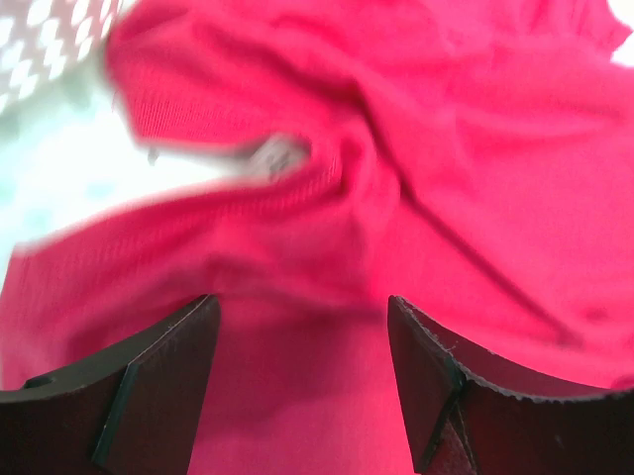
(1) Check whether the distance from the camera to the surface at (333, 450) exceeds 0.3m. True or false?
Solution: false
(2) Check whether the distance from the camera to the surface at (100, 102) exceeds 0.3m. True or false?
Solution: false
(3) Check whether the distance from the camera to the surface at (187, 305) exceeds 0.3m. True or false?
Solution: false
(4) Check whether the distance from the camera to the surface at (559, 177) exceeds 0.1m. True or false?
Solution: true
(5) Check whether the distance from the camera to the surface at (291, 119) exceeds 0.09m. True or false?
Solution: true
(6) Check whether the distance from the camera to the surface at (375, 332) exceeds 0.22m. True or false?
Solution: false
